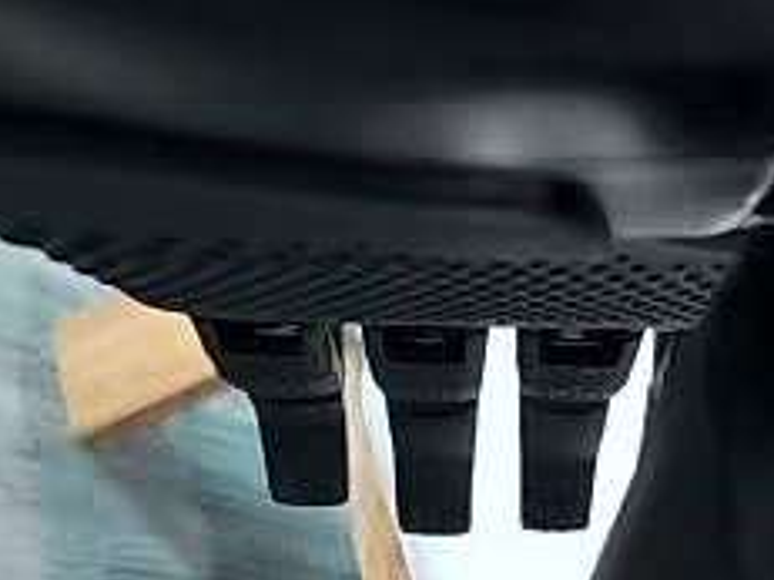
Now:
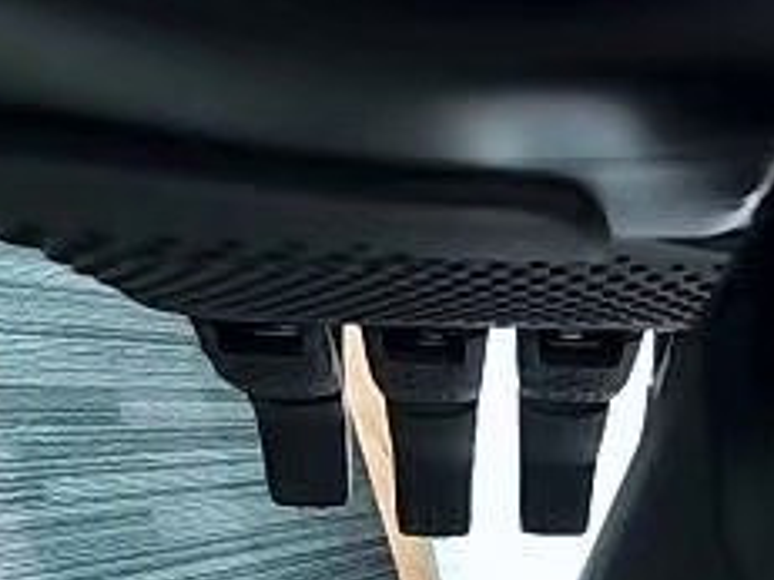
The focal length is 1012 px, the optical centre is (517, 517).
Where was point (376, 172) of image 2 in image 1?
on the gripper
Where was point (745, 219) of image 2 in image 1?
on the gripper
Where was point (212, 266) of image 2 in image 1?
on the gripper
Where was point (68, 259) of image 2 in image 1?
on the gripper
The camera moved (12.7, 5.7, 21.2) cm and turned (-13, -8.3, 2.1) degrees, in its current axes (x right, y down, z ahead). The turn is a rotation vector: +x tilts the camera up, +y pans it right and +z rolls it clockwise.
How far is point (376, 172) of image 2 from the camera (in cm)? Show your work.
In image 1: it moves with the camera, so can't triangulate
Estimated depth ~ 6.2 cm
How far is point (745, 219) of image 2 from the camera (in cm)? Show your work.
In image 1: it moves with the camera, so can't triangulate
Estimated depth ~ 6.7 cm
